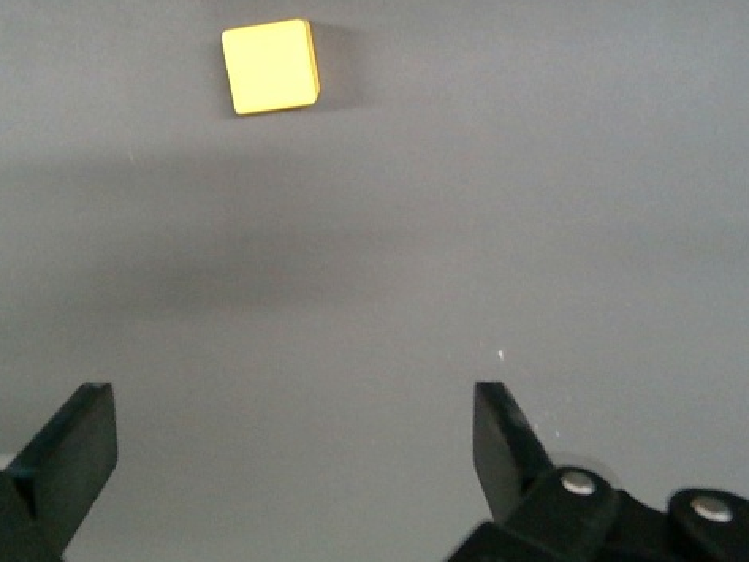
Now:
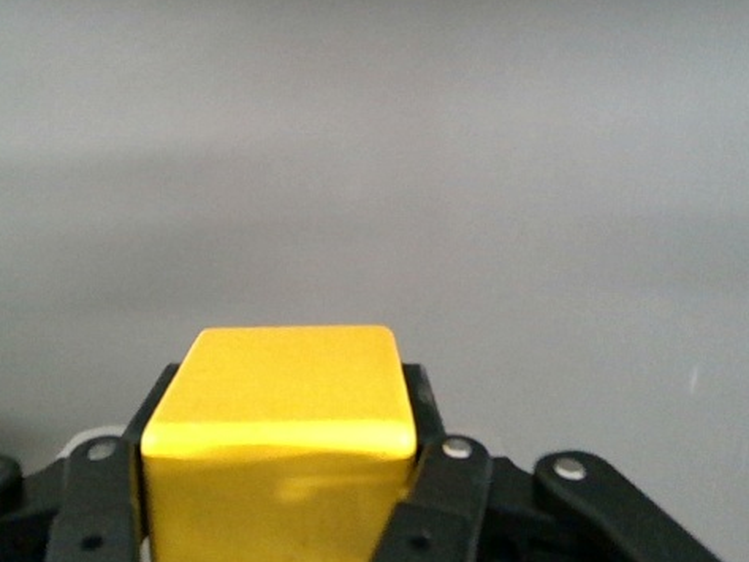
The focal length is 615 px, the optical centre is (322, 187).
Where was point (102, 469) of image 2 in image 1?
on the gripper
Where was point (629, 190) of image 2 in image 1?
[412, 160]
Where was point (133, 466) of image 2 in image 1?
on the gripper
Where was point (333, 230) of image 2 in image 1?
[109, 204]
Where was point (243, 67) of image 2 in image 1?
[0, 31]
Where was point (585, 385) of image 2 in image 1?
[384, 366]
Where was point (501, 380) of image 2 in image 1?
[298, 362]
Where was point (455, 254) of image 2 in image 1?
[238, 229]
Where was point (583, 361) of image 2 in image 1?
[381, 341]
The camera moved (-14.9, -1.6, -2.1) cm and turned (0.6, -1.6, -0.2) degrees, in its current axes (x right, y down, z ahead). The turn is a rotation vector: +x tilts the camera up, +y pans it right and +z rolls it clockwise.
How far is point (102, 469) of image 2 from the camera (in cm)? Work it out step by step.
Match in image 1: it moves with the camera, so can't triangulate
Estimated depth ≈ 11.1 cm
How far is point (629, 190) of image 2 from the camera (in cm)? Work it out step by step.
Match in image 1: (412, 160)
Lens distortion: small
With the camera's turn undone = (412, 160) rotated by (-0.6, 1.6, 0.2) degrees = (430, 167)
Shift in x = 430 - 629 = -199 px
Pixels from centre = 430 - 322 = 108 px
Depth = (focal length · move right - pixels from centre · move ahead) / shift = (615 · (-14.9) - 108 · (-2.1)) / (-199) = (-9163.5 - (-226.8)) / (-199) = -8936.7 / (-199) = 44.9 cm
